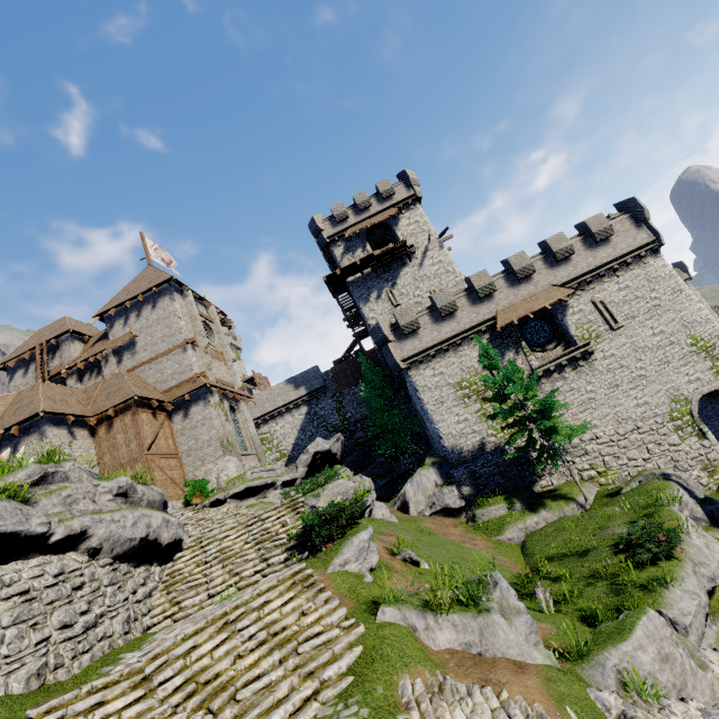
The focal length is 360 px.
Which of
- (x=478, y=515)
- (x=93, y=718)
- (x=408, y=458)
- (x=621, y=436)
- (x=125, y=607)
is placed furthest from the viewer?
(x=408, y=458)

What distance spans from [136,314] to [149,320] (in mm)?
1399

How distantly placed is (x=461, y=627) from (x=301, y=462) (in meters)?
19.2

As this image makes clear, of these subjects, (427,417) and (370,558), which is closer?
(370,558)

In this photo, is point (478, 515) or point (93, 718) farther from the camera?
point (478, 515)

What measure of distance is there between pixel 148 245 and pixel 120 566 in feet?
102

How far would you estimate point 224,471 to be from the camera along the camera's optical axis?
22.5 m

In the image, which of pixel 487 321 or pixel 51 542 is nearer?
pixel 51 542

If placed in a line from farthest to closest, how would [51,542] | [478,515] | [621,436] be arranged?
[621,436] > [478,515] > [51,542]

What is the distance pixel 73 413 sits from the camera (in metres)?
20.5

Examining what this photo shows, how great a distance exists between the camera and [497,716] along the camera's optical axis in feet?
19.8

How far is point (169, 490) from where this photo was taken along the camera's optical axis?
70.2 ft

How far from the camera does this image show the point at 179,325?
2645 centimetres

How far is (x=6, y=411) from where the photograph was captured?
2055 centimetres

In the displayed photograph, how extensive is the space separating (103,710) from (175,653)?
1403 millimetres

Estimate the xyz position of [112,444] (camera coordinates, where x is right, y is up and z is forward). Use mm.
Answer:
(-14705, -5058, 21438)

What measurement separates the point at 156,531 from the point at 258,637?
6.01 meters

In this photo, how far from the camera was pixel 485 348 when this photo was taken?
2152 cm

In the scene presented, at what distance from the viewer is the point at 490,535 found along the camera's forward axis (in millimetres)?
18953

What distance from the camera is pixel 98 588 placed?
936cm

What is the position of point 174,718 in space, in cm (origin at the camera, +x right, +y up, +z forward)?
(-319, -620, 621)

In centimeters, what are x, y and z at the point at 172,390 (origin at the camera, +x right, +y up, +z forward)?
(-1310, -216, 2517)

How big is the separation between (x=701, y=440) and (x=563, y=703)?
2302 centimetres
